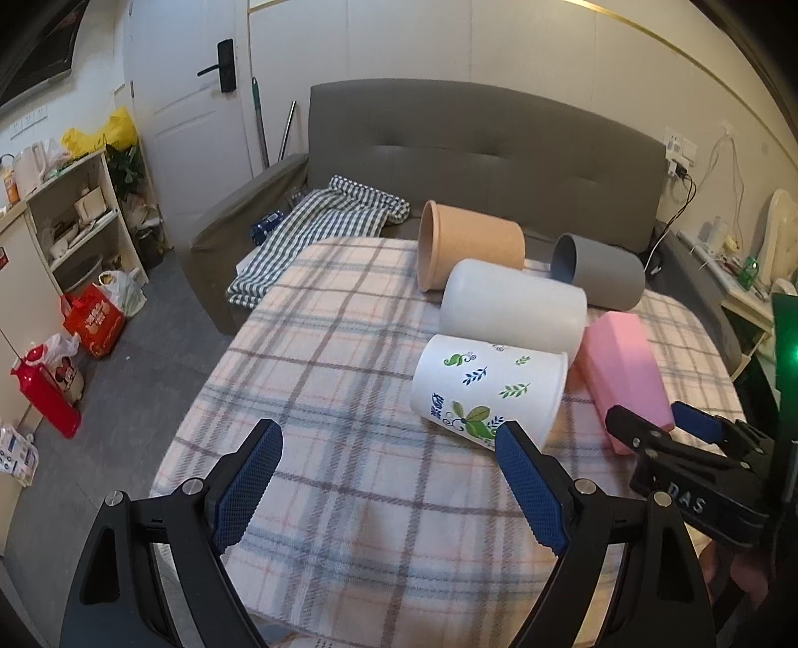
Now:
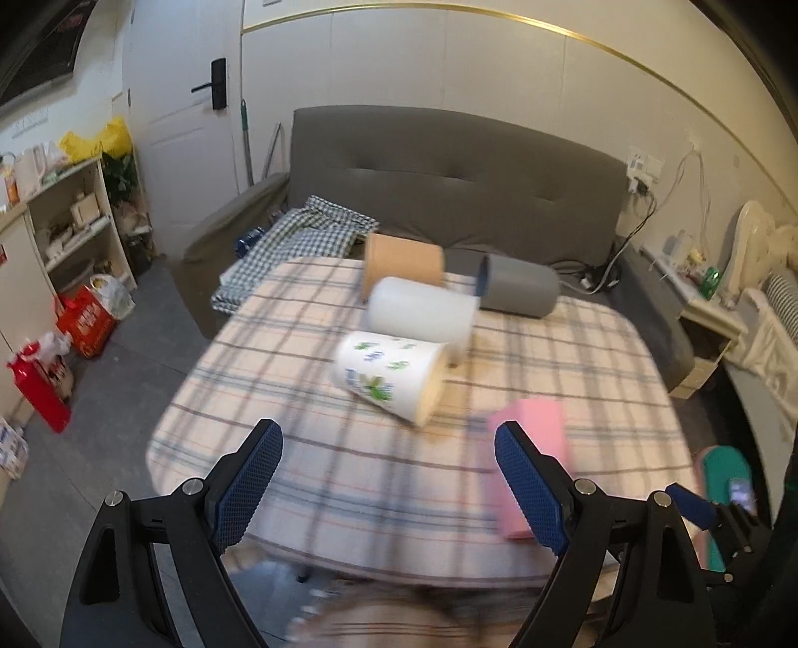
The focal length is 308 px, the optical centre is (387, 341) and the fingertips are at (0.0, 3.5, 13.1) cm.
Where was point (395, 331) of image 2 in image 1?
[481, 332]
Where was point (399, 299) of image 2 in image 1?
[486, 290]
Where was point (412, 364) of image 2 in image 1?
[533, 388]
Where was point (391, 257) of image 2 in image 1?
[463, 235]
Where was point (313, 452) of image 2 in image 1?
[379, 511]
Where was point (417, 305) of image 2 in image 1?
[513, 298]
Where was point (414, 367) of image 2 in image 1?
[537, 391]
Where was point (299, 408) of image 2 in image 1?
[354, 446]
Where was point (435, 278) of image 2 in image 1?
[517, 263]
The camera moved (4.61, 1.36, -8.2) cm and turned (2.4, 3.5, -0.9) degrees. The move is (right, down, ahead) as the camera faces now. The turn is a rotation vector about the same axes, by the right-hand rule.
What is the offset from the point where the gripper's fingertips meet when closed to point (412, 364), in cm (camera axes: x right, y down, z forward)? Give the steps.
In image 1: (533, 388)
Lens distortion: too large to triangulate
Estimated depth ≈ 22.5 cm
Right of the camera = (x - centre x) * depth / focal length = (412 - 387) * 22.5 / 308 = 1.8 cm
Down from the camera = (y - centre y) * depth / focal length = (364 - 341) * 22.5 / 308 = 1.7 cm
From the fingertips = (right, down, depth) - fingertips = (1.8, 1.7, 22.5) - (0.0, 3.5, 13.1) = (1.8, -1.8, 9.4) cm
Would closing now pinch that exact spot? no
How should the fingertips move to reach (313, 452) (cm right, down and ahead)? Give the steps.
In image 1: (379, 511)
Lens distortion: too large to triangulate
Estimated depth ≈ 23.4 cm
Right of the camera ≈ -6.1 cm
Down from the camera ≈ 9.1 cm
From the fingertips = (right, down, depth) - fingertips = (-6.1, 9.1, 23.4) - (0.0, 3.5, 13.1) = (-6.1, 5.6, 10.3) cm
Would closing now pinch that exact spot? no
